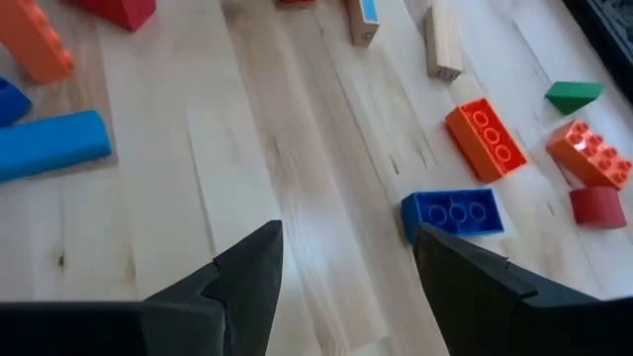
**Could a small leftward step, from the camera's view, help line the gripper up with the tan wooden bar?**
no

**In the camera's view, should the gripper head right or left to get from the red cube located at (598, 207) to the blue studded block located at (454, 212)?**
left

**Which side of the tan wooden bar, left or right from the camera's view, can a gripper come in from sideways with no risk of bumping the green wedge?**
left

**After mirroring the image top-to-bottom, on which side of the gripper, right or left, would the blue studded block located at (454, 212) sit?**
right

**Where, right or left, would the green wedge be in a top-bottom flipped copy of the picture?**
right

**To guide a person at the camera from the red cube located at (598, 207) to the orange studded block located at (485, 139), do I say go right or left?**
left

